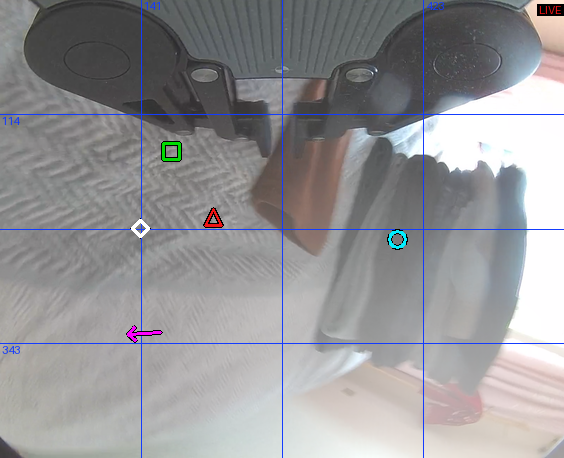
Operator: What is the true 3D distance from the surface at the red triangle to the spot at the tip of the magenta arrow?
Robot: approx 112 millimeters
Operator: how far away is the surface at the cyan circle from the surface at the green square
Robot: Around 259 millimeters, point to point.
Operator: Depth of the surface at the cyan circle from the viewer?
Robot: 290 millimeters.
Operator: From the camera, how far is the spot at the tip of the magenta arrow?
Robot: Close to 156 millimeters.
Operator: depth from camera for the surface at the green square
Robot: Roughly 155 millimeters.
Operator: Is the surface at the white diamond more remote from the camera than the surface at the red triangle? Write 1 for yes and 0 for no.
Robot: 0
